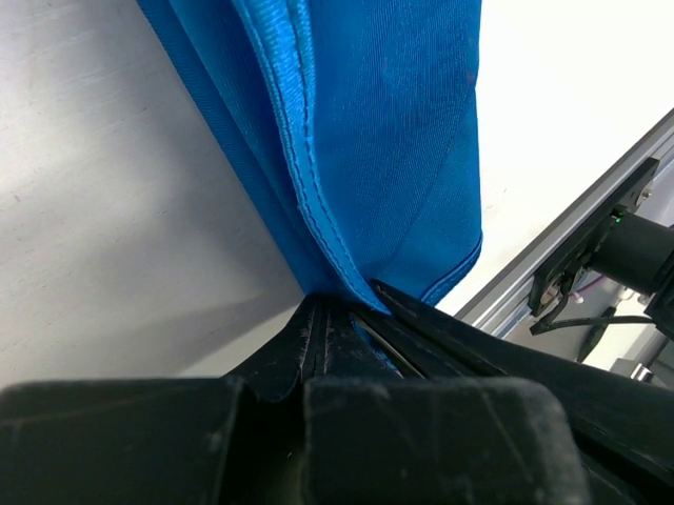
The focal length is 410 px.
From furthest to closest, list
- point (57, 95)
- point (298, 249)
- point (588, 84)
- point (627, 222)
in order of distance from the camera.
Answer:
point (627, 222) → point (588, 84) → point (298, 249) → point (57, 95)

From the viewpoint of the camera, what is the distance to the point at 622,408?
85 millimetres

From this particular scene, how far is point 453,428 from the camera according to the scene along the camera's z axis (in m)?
0.032

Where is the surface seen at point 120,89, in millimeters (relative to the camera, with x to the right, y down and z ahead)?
(-43, -33, 80)

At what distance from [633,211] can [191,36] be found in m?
0.497

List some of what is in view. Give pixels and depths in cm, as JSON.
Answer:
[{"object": "metal rail", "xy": [555, 233], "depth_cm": 31.9}, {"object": "white table", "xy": [106, 210], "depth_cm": 8.9}, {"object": "napkin", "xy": [390, 138], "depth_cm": 12.5}]

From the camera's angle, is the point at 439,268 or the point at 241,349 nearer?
the point at 241,349

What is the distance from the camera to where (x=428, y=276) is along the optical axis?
0.533 ft

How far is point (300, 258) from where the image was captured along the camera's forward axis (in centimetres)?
13.2

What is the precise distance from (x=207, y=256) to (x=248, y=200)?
19 mm

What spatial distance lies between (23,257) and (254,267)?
0.058 meters

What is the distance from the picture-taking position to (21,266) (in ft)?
0.274

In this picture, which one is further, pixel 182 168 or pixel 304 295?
pixel 304 295

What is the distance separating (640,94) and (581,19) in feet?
0.491

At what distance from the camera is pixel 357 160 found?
0.123 meters

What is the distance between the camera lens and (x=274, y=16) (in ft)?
0.260

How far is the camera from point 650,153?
0.390 metres

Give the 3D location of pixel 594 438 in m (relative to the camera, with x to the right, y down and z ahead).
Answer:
(0.052, 0.037, 0.083)
